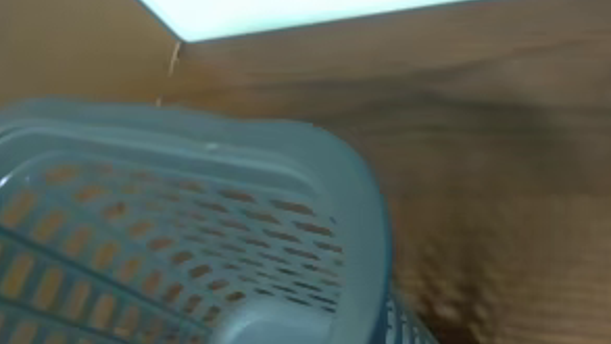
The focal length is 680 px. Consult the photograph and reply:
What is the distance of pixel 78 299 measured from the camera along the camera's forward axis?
47.1 centimetres

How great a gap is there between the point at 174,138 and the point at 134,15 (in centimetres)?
49.0

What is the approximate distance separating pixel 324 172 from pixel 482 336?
278mm

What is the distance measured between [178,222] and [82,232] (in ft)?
0.217

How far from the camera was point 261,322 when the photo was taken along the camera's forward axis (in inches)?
21.88

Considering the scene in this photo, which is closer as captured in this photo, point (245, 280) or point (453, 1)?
point (245, 280)

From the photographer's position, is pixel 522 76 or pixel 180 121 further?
pixel 522 76

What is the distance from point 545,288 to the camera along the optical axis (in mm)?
475

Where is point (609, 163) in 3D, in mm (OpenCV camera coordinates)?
(231, -6, 492)

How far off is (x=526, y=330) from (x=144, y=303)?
277 mm

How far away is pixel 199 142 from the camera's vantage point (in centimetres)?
31.3

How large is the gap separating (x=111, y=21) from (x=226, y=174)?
48.4 cm

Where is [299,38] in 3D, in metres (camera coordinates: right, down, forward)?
(-0.005, -0.143, 0.731)

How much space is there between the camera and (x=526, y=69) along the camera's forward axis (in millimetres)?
568

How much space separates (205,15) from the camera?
0.770 metres

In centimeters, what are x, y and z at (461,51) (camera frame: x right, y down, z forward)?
(14.5, -11.1, 61.2)

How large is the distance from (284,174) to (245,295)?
0.283 m

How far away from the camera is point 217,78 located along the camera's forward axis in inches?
30.11

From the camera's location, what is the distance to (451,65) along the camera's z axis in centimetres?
61.1

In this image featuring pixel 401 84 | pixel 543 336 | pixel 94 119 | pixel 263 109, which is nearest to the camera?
pixel 94 119

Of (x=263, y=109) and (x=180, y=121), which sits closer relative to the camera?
(x=180, y=121)

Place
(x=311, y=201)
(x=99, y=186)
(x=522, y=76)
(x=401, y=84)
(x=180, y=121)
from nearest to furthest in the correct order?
1. (x=311, y=201)
2. (x=180, y=121)
3. (x=99, y=186)
4. (x=522, y=76)
5. (x=401, y=84)

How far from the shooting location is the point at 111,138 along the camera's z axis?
1.156 feet
